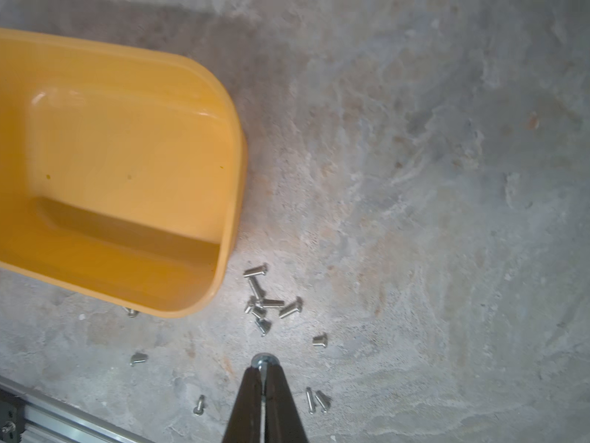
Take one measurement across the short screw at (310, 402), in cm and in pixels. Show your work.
True span ~ 2.9 cm
Opposite edges: (308, 386), (312, 413)
Apparent span = sqrt((312 - 308)**2 + (413 - 386)**2) = 27 px
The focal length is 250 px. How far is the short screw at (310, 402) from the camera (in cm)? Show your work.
Distance from the camera = focal length * true span / apparent span = 250 * 2.9 / 27 = 26.9 cm
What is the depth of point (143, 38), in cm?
21.5
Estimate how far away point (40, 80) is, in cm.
22.7
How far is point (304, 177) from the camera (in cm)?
21.3
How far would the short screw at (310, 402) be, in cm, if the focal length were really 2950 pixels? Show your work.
Distance from the camera = focal length * true span / apparent span = 2950 * 2.9 / 27 = 316.9 cm
